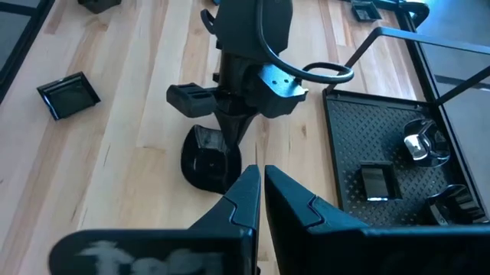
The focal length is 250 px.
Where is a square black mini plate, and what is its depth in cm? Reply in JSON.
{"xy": [69, 95], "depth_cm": 35.1}
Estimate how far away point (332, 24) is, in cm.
55.3
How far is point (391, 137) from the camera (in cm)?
44.7
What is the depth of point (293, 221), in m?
0.07
